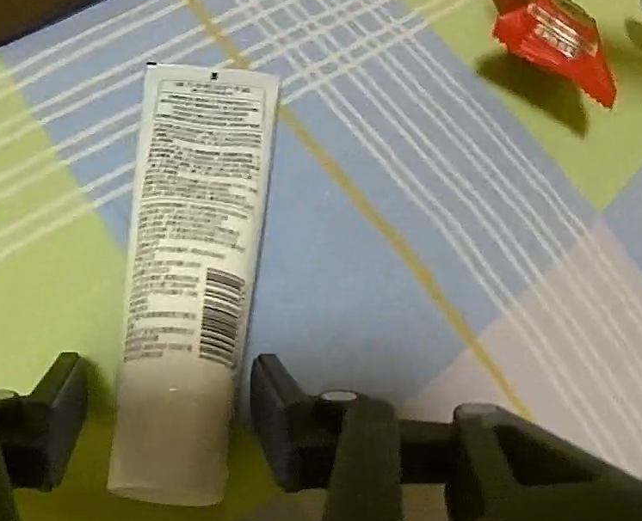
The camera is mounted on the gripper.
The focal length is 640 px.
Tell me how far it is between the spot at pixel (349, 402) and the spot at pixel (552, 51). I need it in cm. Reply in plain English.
Straight-line distance, the spot at pixel (349, 402) to the spot at pixel (552, 51): 15.8 centimeters.

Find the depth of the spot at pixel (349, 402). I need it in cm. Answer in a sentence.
The range from the camera to the spot at pixel (349, 402) is 10.4 centimeters.

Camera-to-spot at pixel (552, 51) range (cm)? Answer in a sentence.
From the viewpoint of this photo, the spot at pixel (552, 51) is 20.4 centimeters away.

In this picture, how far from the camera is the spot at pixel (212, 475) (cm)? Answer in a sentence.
From the viewpoint of this photo, the spot at pixel (212, 475) is 15.2 centimeters away.

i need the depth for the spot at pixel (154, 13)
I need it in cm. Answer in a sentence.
In camera coordinates, the spot at pixel (154, 13) has a depth of 20.6 centimeters.

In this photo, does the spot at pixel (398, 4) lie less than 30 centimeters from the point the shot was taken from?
Yes

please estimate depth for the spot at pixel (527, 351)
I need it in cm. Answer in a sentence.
The range from the camera to the spot at pixel (527, 351) is 19.4 centimeters.

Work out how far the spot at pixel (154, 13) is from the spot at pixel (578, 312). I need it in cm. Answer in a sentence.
The distance of the spot at pixel (154, 13) from the spot at pixel (578, 312) is about 18.0 centimeters.

